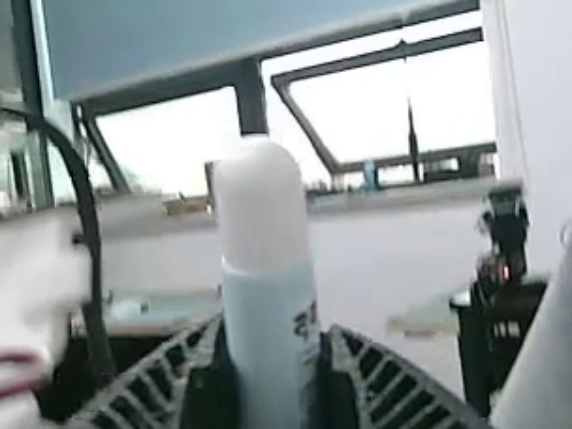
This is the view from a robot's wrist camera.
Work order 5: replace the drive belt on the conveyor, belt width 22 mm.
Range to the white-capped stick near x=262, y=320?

The scene depth at the white-capped stick near x=262, y=320 is 0.12 m.

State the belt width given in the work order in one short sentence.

The belt width is 22 mm.

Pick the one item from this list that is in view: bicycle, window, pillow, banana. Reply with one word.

Window

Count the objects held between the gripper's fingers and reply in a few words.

Just one

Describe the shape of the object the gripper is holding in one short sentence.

It is a cylinder with a rounded top.

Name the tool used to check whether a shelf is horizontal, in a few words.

A spirit level

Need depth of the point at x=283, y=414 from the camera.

The camera sees the point at x=283, y=414 at a depth of 0.12 m.

